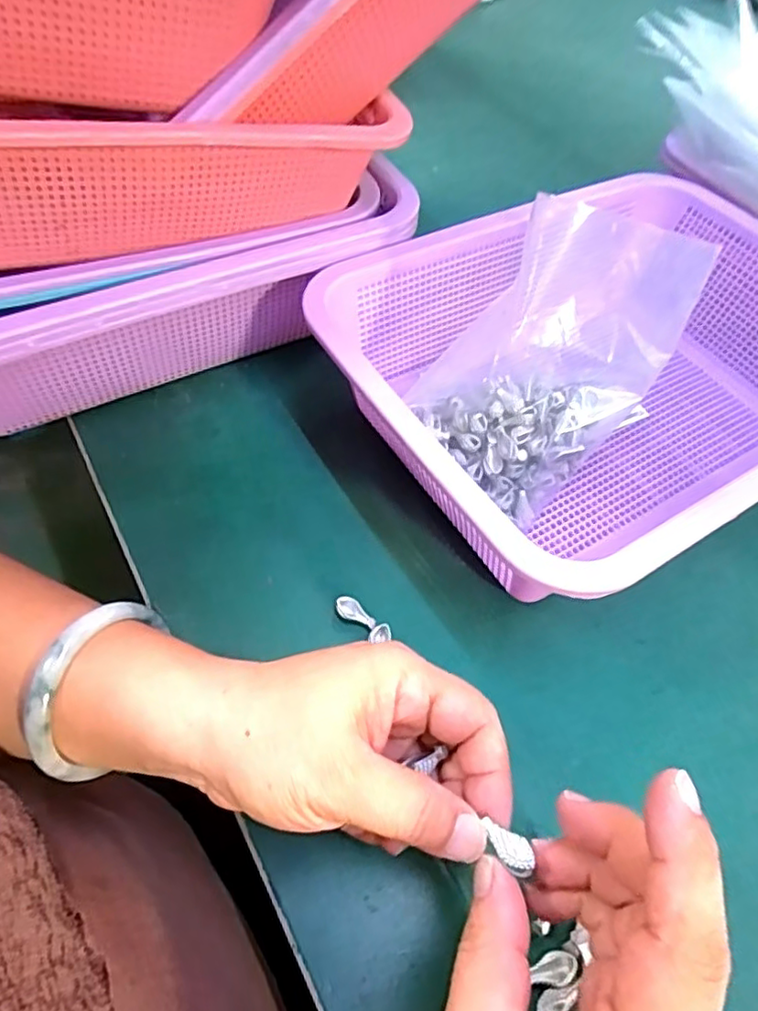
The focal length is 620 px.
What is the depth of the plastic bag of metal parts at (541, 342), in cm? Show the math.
Edges: (714, 243), (521, 530)
Real size ≈ 18.1 cm
Size in pixels = √((714 - 521)² + (530 - 243)²) = 346 px
Depth = focal length × real size / size in pixels = 620 × 18.1 / 346 = 32.4 cm
